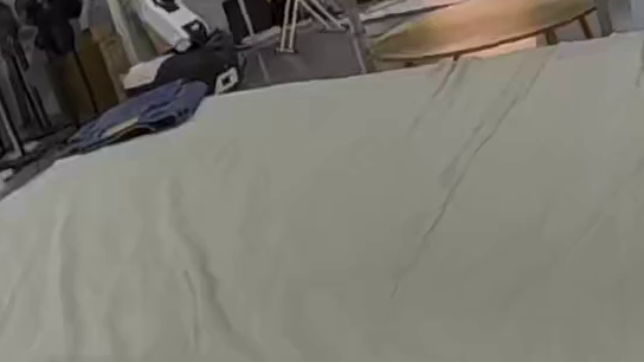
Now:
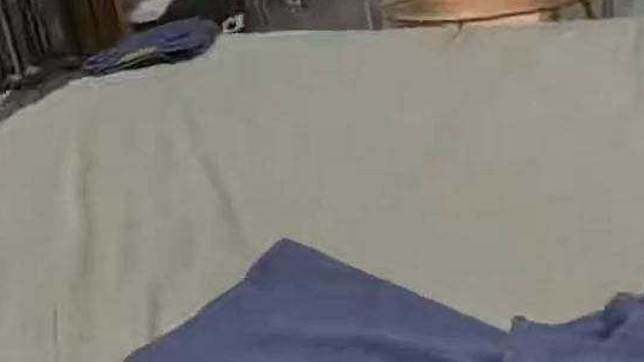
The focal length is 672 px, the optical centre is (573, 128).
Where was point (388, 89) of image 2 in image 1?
[383, 139]
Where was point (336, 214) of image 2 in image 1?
[337, 293]
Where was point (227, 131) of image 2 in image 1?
[215, 204]
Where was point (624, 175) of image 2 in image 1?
out of view
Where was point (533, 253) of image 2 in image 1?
[563, 322]
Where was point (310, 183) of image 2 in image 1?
[306, 258]
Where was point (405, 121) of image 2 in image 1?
[404, 174]
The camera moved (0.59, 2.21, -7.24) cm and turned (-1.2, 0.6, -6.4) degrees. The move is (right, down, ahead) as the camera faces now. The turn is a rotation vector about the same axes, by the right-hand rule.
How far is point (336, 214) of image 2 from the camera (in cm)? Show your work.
Match in image 1: (337, 293)
Lens distortion: too large to triangulate
Estimated depth ~ 59.8 cm
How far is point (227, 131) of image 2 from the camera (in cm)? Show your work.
Match in image 1: (215, 204)
Lens distortion: too large to triangulate
Estimated depth ~ 80.4 cm
